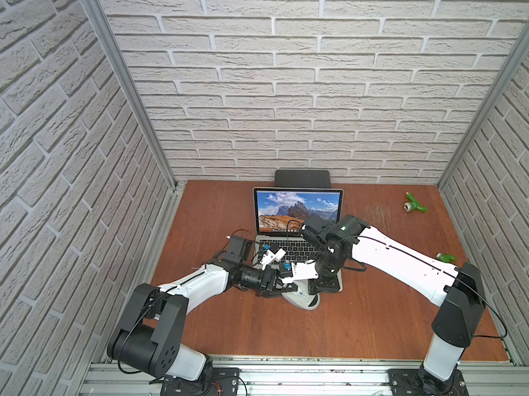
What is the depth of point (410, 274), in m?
0.492
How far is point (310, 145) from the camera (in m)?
1.121
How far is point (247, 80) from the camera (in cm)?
91.7
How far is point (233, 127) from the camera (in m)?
1.059
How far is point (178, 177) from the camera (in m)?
1.249
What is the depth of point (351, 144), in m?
1.115
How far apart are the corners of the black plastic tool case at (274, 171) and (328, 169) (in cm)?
23.1
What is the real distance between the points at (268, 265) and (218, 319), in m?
0.275
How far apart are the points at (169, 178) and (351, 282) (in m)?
0.871
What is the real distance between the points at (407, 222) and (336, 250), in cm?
66.2
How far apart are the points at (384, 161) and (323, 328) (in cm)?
71.7
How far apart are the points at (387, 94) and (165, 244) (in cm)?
95.0
